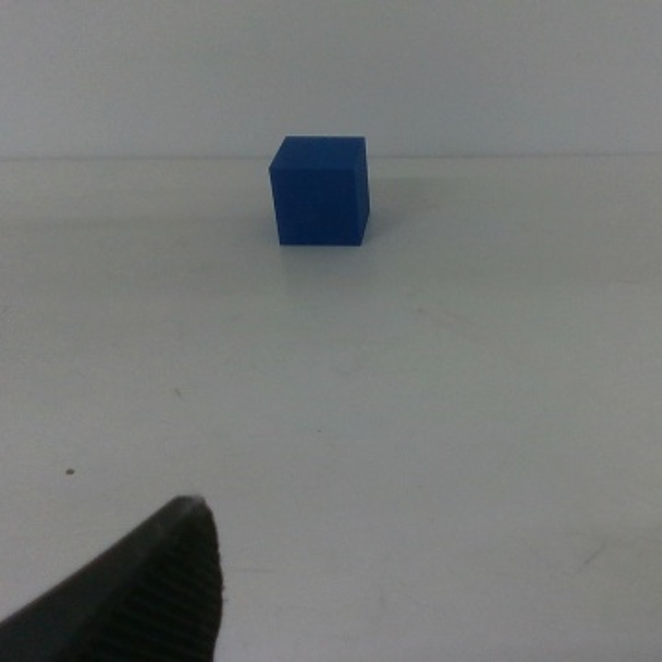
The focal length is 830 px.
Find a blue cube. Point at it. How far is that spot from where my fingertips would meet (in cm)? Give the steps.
Where the fingertips would meet: at (473, 551), depth ≈ 11.9 cm
Blue cube: at (320, 190), depth ≈ 49.8 cm
Forward = object depth - fingertip depth = 49.8 - 11.9 = 37.9 cm
Right of the fingertips ≈ -7.0 cm
Down from the fingertips ≈ -11.5 cm
Total distance = √(forward² + right² + down²) = √(37.9² + (-7.0)² + (-11.5)²) = 40.2 cm
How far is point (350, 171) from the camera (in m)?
0.488
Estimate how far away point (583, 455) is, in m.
0.355
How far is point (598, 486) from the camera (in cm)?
33.9
